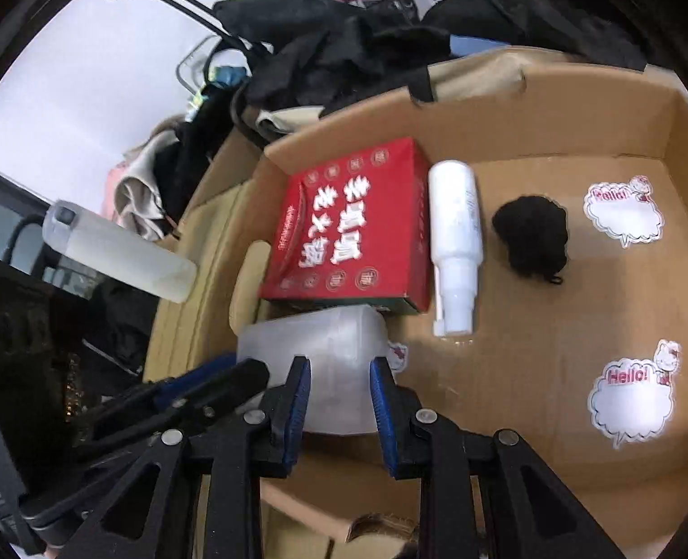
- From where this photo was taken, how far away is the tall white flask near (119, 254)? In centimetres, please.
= 24.5
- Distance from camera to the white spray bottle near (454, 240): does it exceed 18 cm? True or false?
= False
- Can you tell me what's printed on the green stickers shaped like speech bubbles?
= The speech-bubble stickers are actually white with red or pink trim, and they say "Hello!".
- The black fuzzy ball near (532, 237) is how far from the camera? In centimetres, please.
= 10.9
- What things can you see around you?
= I can see a cardboard box, a red package with Chinese writing, a white bottle, a fuzzy black ball, a translucent whitish container, a pale cylindrical object, speech-bubble stickers and some dark fabric.
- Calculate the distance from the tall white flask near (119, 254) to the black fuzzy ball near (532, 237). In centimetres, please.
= 37.6
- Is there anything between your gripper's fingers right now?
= Yes, a translucent whitish container is between my fingers or just beyond them, though I can't tell whether I'm gripping it.
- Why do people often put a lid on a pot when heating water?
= A lid keeps heat and steam in, so the water boils faster and uses less energy.
